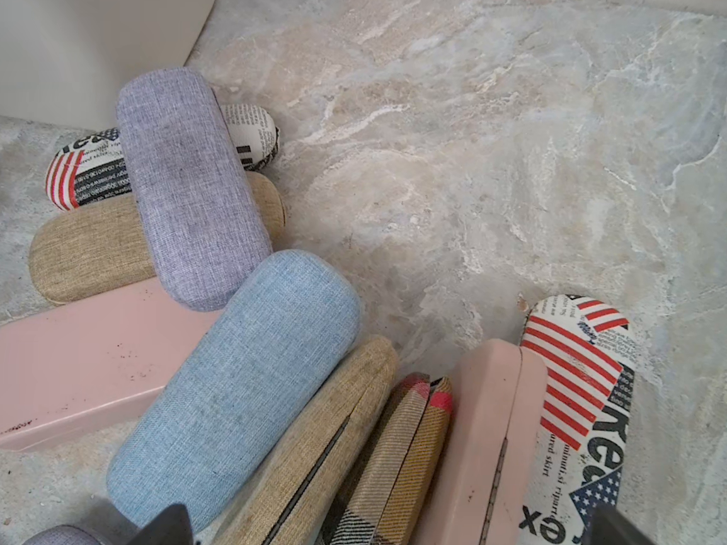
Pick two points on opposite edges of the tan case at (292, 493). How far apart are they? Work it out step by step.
Physical span ≈ 3.5 cm
Edge pixels: (260, 471), (324, 515)
Apparent span = sqrt((324 - 260)^2 + (515 - 471)^2) = 78 px
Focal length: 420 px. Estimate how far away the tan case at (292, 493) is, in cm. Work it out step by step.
Depth = focal length * physical span / apparent span = 420 * 3.5 / 78 = 18.8 cm
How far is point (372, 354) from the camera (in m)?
0.214
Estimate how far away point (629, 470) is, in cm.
24.4
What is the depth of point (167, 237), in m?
0.226
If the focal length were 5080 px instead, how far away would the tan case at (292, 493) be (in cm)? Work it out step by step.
Depth = focal length * physical span / apparent span = 5080 * 3.5 / 78 = 227.9 cm
